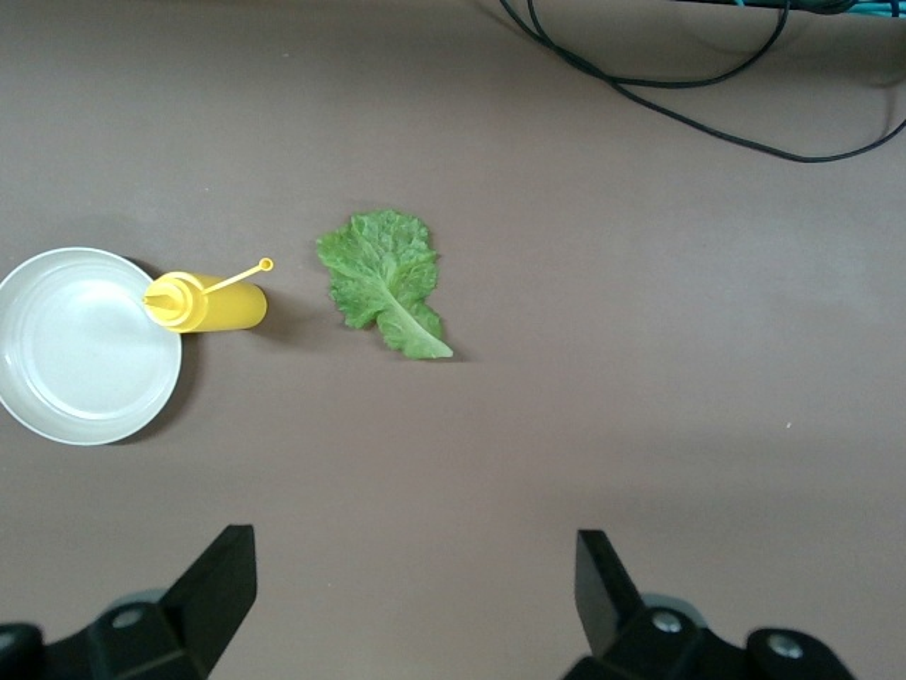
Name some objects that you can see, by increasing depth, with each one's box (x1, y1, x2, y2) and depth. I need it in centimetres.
1. yellow squeeze bottle: [143, 258, 273, 333]; 41.3 cm
2. green lettuce leaf: [317, 210, 453, 358]; 54.3 cm
3. white plate: [0, 248, 181, 445]; 56.0 cm

